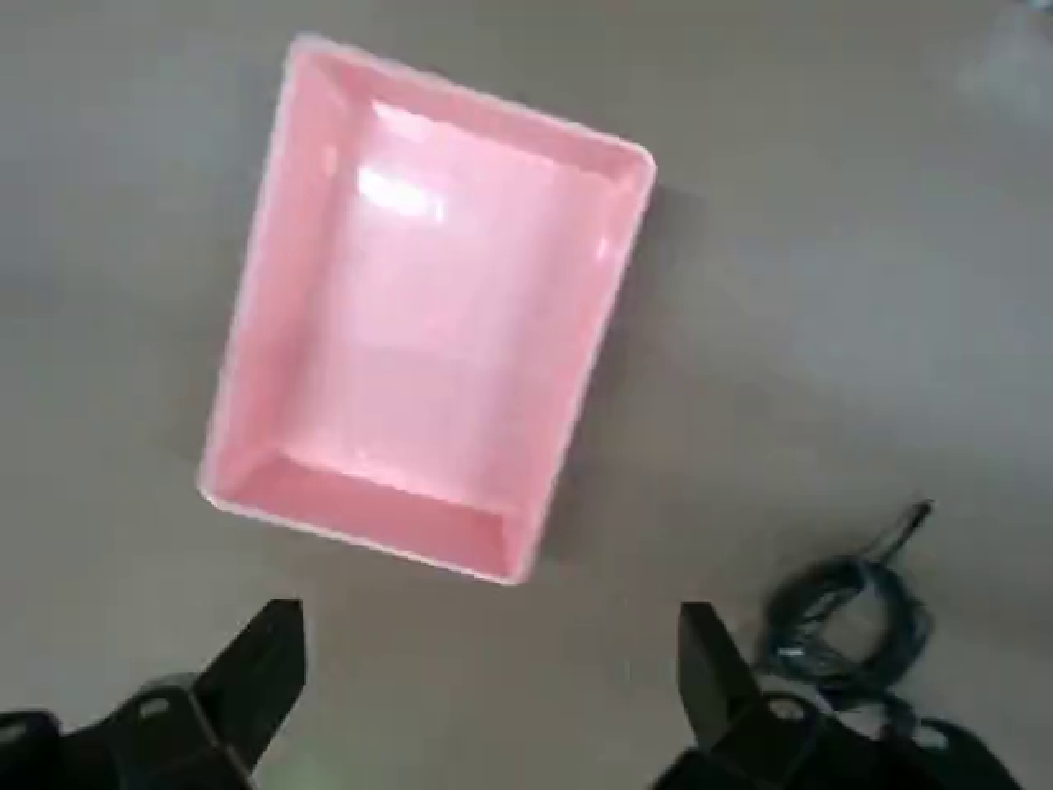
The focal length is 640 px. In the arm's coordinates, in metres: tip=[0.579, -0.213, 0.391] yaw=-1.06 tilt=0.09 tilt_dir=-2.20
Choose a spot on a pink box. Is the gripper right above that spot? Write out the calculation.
Pink box: at (379, 520)
Spot straight below the gripper: (509, 367)
Offset right in the picture ~ -0.102 m
Offset up in the picture ~ -0.109 m
Picture right, in the arm's axes = (cos(yaw), sin(yaw)) = (cos(-1.06), sin(-1.06)) = (0.489, -0.872)
Picture up, in the arm's axes = (-sin(yaw), cos(yaw)) = (0.872, 0.489)
Move = offset right * picture right + offset up * picture up = -0.102 * (0.489, -0.872) + (-0.109) * (0.872, 0.489) = (-0.145, 0.036) m
Target = tip + move = (0.579, -0.213) + (-0.145, 0.036) = (0.434, -0.177) m
Distance to move = sqrt((-0.145)**2 + 0.036**2) = 0.149 m
Lined up (within 0.02 m)? 0.149 >= 0.02, so no
